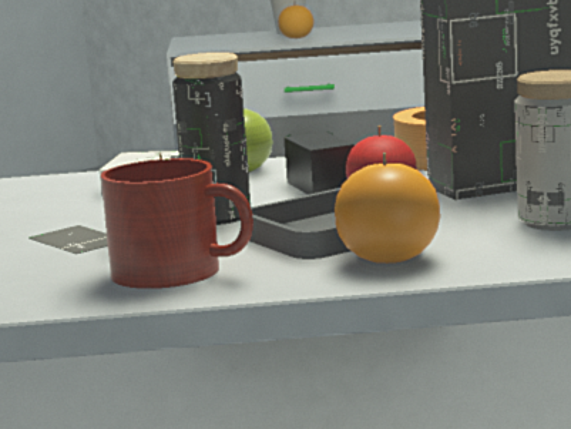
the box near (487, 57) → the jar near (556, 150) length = 0.16 meters
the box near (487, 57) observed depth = 1.27 meters
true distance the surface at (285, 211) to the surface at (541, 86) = 0.25 meters
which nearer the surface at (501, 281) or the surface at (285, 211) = the surface at (501, 281)
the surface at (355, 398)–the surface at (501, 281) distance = 1.82 meters
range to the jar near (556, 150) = 1.14 meters
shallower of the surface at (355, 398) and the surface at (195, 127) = the surface at (195, 127)
